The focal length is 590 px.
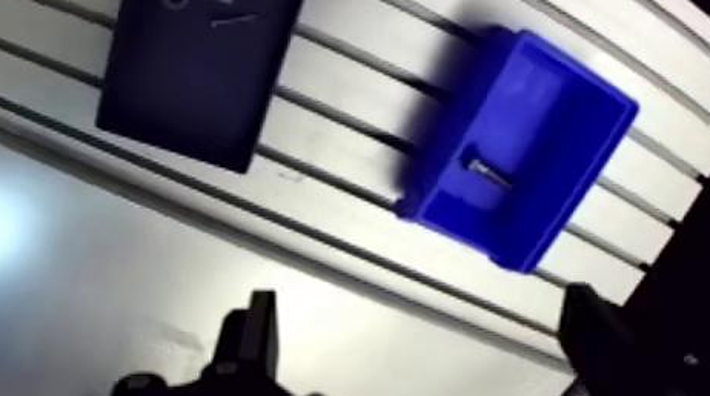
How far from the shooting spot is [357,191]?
48.3cm

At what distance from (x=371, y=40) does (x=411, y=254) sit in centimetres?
18.2

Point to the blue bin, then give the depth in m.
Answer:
(570, 106), 0.438 m

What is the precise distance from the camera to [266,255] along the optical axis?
488 millimetres

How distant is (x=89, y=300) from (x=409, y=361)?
0.998 ft

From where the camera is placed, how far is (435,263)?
1.649ft

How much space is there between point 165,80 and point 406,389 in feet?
1.167

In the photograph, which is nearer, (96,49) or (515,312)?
(96,49)

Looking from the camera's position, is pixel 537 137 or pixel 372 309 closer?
pixel 537 137

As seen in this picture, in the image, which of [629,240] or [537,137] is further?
[629,240]

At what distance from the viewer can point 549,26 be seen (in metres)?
0.421

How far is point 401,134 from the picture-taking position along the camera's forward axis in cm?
45.7

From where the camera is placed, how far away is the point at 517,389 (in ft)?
1.792

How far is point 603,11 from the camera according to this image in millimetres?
415

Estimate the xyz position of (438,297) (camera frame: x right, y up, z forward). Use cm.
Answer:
(7.5, -8.7, 51.6)

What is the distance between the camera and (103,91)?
16.10 inches

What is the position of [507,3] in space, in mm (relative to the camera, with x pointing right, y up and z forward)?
(115, 146, 415)
